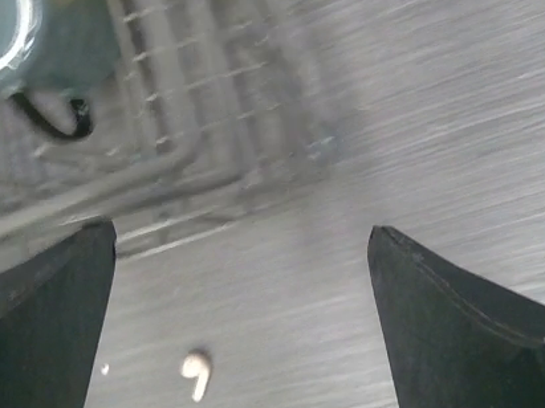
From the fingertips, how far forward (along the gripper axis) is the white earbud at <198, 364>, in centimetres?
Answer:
4.3
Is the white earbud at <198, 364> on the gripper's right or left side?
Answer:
left
